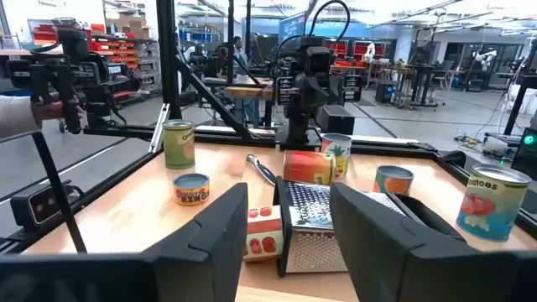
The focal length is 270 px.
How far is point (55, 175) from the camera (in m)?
0.248
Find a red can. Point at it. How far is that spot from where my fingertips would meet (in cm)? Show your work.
Where the fingertips would meet: at (294, 196), depth ~ 10.9 cm
Red can: at (308, 166), depth ~ 52.7 cm
Ahead = object depth - fingertip depth = 52.7 - 10.9 = 41.8 cm
Right of the fingertips ~ 6.7 cm
Down from the fingertips ~ 1.4 cm
Straight-line distance = sqrt(ahead**2 + right**2 + down**2) = sqrt(41.8**2 + 6.7**2 + 1.4**2) = 42.4 cm
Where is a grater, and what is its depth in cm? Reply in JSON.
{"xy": [310, 252], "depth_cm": 31.0}
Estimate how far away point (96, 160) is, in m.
2.776
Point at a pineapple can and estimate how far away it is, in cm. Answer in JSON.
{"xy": [336, 142], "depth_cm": 57.2}
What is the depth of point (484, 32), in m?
4.576
